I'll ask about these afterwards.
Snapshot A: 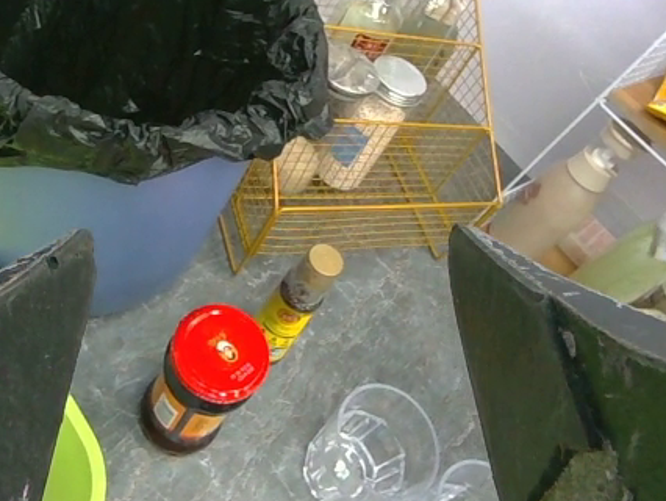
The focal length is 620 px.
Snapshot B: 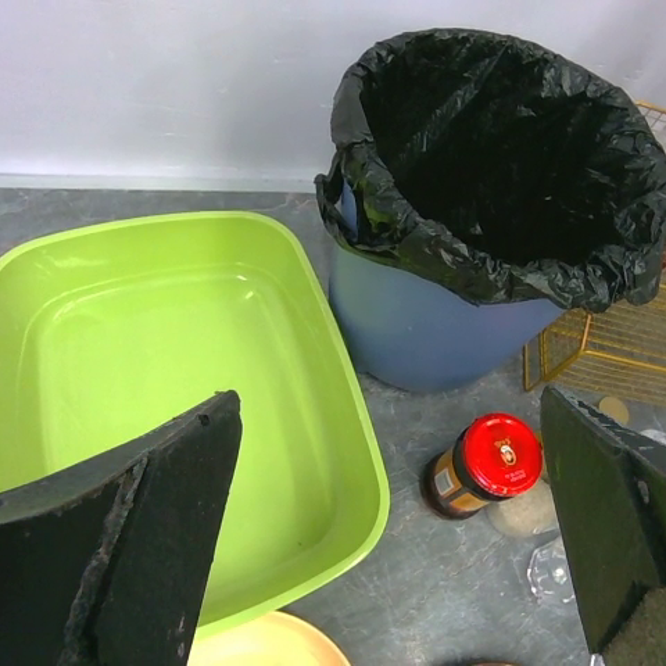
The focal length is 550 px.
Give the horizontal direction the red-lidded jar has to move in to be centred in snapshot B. left
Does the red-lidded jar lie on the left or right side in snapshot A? left
